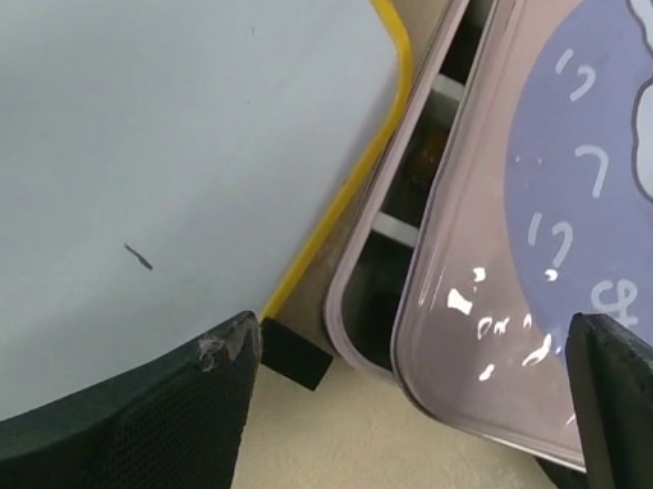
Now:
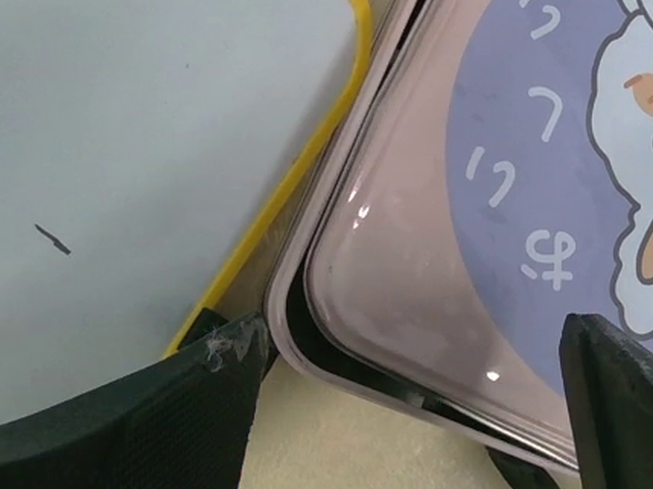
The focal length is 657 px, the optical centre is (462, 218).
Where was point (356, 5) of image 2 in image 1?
[397, 40]
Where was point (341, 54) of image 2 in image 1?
[381, 83]
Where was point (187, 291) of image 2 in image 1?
[251, 303]
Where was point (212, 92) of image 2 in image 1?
[267, 124]
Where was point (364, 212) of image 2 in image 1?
moved
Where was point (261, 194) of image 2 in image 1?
[312, 212]
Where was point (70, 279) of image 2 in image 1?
[151, 291]
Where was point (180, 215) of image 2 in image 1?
[242, 234]
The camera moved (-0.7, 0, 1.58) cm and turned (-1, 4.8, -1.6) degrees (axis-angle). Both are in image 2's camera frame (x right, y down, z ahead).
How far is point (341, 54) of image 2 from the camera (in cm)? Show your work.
Match in image 1: (381, 83)
Lens distortion: small
Without the rotation = (381, 83) rotated by (1, -4.8, 1.6) degrees = (328, 66)
Disparity in x = 328 - 341 = -13 px
Pixels from centre = 328 - 462 = -134 px
Depth = (focal length · move right - pixels from centre · move ahead) / disparity = (657 · (-0.7) - (-134) · 1.58) / (-13) = (-459.9 - (-211.72)) / (-13) = -248.18 / (-13) = 19.1 cm
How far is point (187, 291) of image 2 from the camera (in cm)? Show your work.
Match in image 1: (251, 303)
Lens distortion: small
Without the rotation = (251, 303) rotated by (1, -4.8, 1.6) degrees = (187, 287)
Disparity in y = 287 - 291 = -4 px, too small to triangulate
Estimated depth ≈ 17.5 cm
